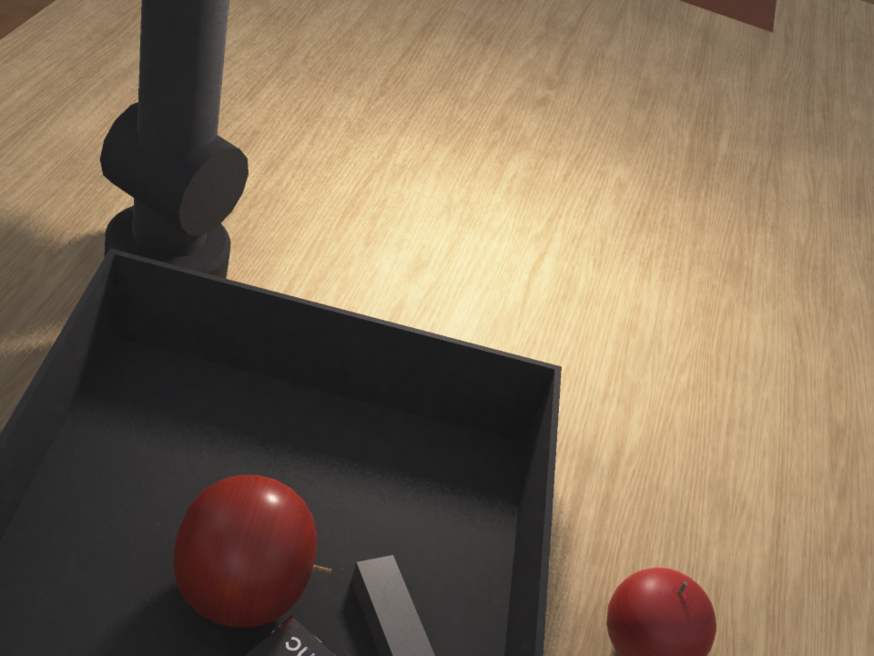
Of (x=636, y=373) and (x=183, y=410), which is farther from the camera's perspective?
(x=636, y=373)

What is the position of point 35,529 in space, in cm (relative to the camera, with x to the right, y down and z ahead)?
(-22.8, 11.4, 63.7)

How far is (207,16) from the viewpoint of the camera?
26.21 inches

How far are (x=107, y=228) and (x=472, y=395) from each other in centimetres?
28.5

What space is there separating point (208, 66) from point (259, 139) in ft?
0.94

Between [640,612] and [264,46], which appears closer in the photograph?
[640,612]

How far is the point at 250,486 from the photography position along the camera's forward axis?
1.950 feet

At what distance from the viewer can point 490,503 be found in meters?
0.73

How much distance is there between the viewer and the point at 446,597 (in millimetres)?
667

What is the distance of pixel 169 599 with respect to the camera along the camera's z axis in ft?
2.05

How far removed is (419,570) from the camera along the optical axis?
0.68 meters

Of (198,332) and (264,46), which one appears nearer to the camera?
(198,332)

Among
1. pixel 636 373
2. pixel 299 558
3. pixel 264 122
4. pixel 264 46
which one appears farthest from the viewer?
pixel 264 46

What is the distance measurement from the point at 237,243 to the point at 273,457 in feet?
0.71

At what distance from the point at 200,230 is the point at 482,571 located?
0.30 m

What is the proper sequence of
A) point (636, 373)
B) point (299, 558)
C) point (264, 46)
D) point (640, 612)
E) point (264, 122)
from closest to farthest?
point (299, 558), point (640, 612), point (636, 373), point (264, 122), point (264, 46)

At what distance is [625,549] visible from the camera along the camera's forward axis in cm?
73.0

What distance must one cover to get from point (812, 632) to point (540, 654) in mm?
240

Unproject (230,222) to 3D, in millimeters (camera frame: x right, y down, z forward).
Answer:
(-162, -83, 884)

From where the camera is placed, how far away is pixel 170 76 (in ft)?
2.25

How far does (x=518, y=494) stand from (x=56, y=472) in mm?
290

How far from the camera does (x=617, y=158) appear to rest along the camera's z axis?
1.09m

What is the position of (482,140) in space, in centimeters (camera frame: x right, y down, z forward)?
(4.3, -17.6, 105.9)
